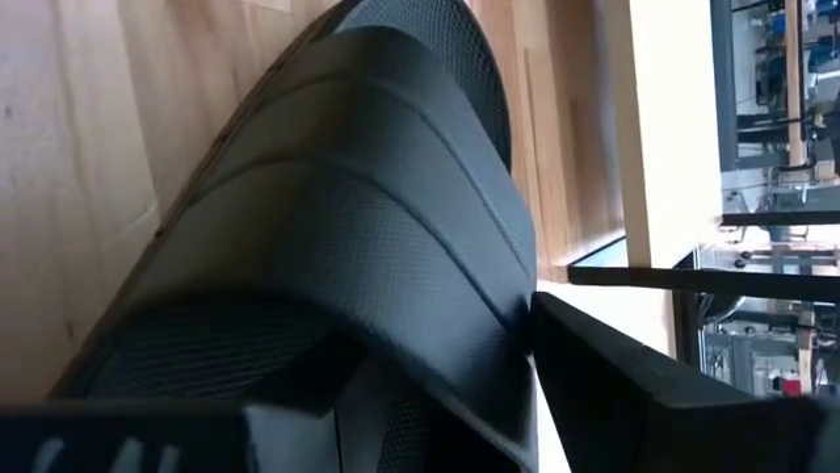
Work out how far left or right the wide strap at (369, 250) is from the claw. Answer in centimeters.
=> left by 2.0
